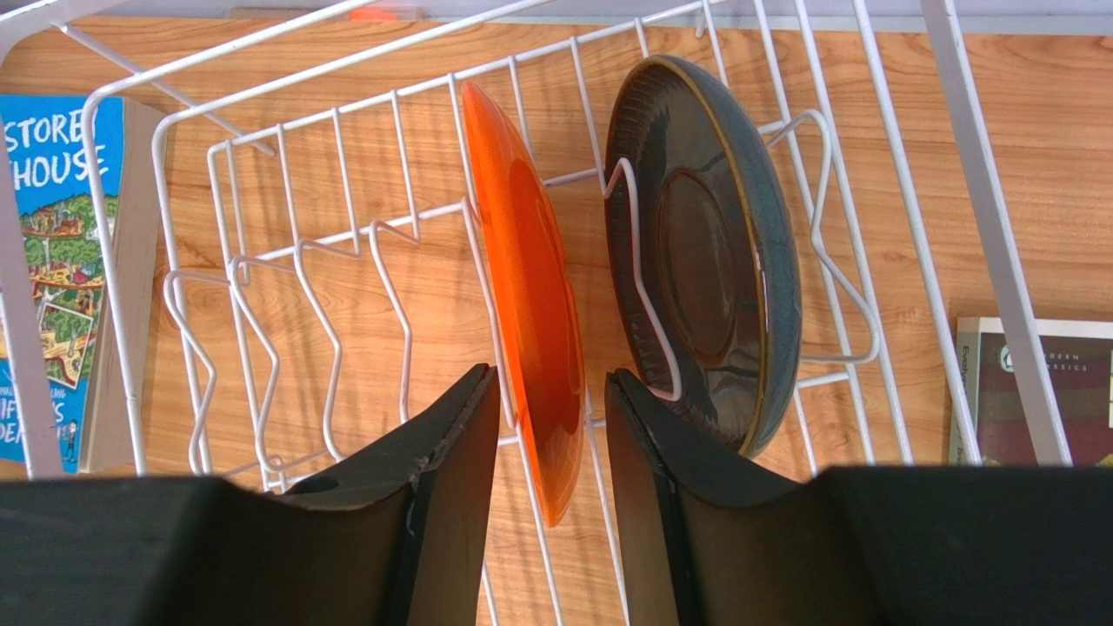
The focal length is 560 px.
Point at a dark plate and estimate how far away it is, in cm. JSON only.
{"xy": [720, 270], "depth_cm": 16.2}
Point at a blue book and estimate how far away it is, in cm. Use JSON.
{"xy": [48, 159], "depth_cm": 30.1}
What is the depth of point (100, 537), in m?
0.032
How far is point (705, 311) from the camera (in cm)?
17.5
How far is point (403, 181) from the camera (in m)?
0.291
